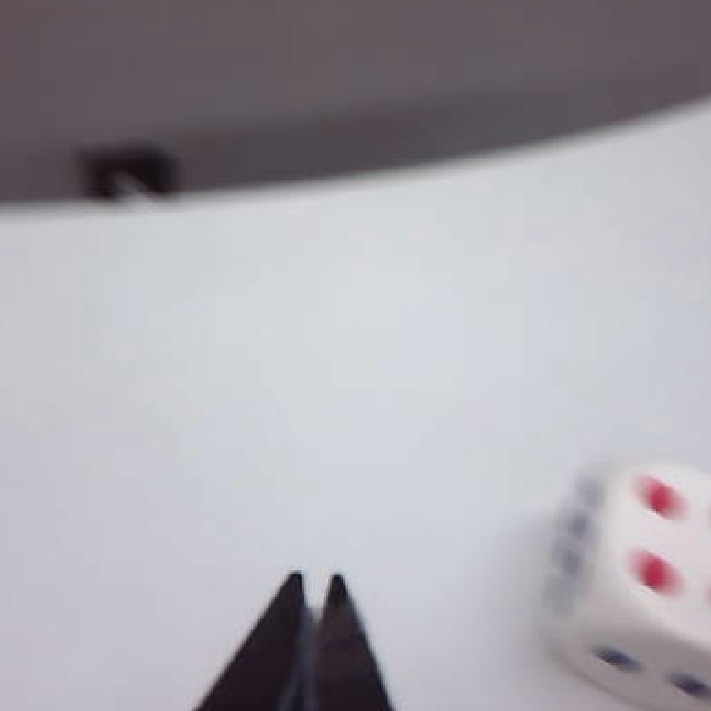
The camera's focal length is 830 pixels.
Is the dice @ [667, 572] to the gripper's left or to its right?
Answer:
Right!
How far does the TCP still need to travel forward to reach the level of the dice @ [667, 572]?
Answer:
Around 16.8 cm forward.
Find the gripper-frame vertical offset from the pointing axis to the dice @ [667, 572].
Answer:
Go 18.5 cm down.
